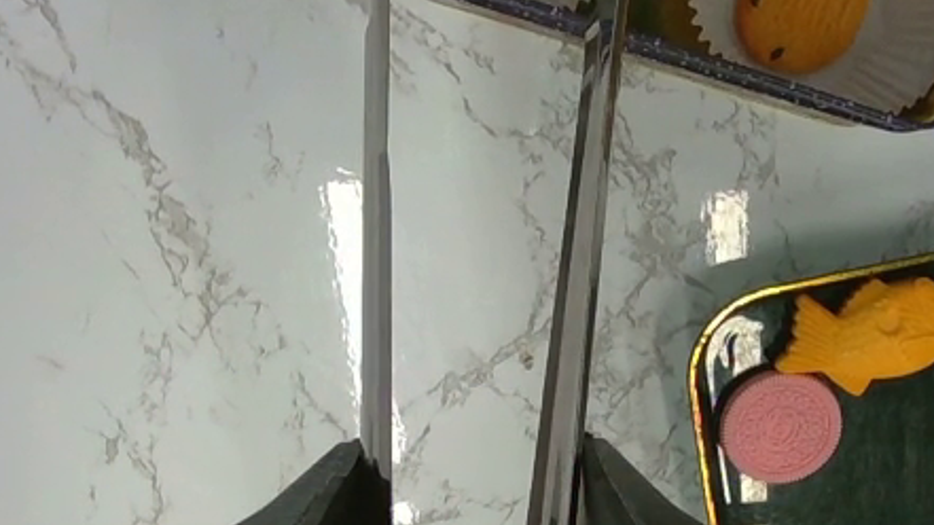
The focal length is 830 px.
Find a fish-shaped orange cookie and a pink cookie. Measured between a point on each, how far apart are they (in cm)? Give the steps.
Fish-shaped orange cookie: pixel (892, 331), depth ~ 28.4 cm
Pink cookie: pixel (784, 418), depth ~ 30.5 cm
Offset in the image plane ~ 4.3 cm
Depth offset = 30.5 - 28.4 = 2.1 cm
Distance = sqrt(offset in the image plane**2 + depth offset**2) = sqrt(4.3**2 + 2.1**2) = 4.8 cm
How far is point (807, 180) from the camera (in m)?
0.291
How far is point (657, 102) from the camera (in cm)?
28.5
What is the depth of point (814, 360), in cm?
29.4
